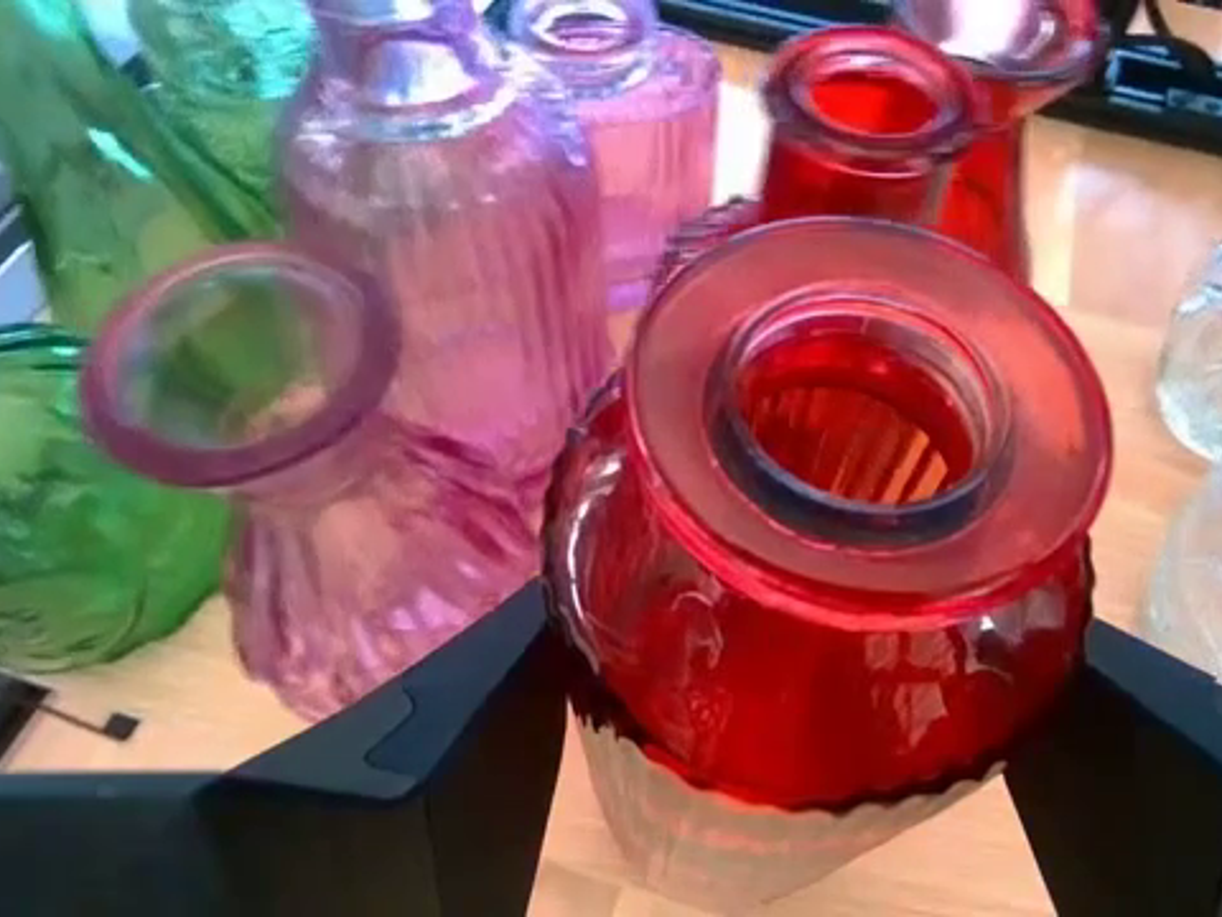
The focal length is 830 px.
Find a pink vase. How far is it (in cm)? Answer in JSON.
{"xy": [385, 538], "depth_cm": 13.4}
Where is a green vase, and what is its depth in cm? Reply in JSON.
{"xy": [44, 559], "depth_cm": 15.8}
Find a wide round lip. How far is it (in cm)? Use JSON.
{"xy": [192, 467], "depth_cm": 9.6}
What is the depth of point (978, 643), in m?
0.07
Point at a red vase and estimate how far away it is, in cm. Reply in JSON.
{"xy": [836, 459], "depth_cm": 9.1}
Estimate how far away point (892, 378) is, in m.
0.08
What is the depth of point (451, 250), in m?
0.15
